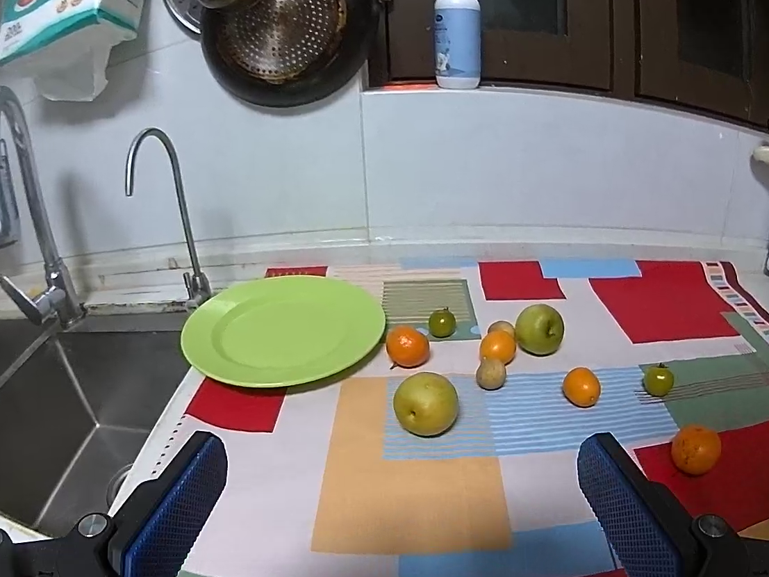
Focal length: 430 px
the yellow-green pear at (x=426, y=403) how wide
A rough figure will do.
Width-wise, the yellow-green pear at (x=426, y=403) comes in at 5 centimeters.
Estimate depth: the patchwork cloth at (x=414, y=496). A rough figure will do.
The patchwork cloth at (x=414, y=496) has a depth from the camera of 27 centimeters.
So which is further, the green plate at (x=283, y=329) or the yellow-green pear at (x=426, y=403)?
Of the green plate at (x=283, y=329) and the yellow-green pear at (x=426, y=403), the one sitting further away is the green plate.
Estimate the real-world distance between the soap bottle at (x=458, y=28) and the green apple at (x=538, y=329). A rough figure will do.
A string stretched from the soap bottle at (x=458, y=28) to the green apple at (x=538, y=329) would measure 38 centimeters.
